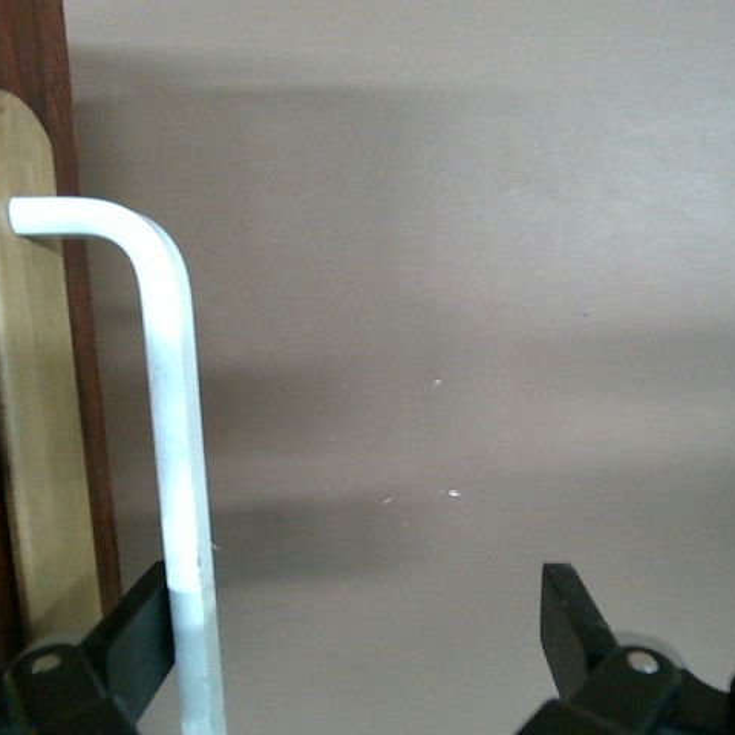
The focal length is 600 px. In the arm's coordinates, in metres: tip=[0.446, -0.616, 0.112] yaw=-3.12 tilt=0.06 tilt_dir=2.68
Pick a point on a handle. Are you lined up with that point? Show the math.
Handle: pixel (37, 215)
Where the gripper would land: (370, 474)
Gap right in the picture ≈ -0.069 m
Gap up in the picture ≈ 0.103 m
Picture right, in the arm's axes = (cos(yaw), sin(yaw)) = (cos(-3.12), sin(-3.12)) = (-1.000, -0.022)
Picture up, in the arm's axes = (-sin(yaw), cos(yaw)) = (0.022, -1.000)
Move = gap right × picture right + gap up × picture up = -0.069 × (-1.000, -0.022) + 0.103 × (0.022, -1.000) = (0.071, -0.101) m
Target = tip + move = (0.446, -0.616) + (0.071, -0.101) = (0.517, -0.717) m
Distance to move = √(0.071² + (-0.101)²) = 0.123 m
Lined up (within 0.02 m)? 0.123 ≥ 0.02, so no
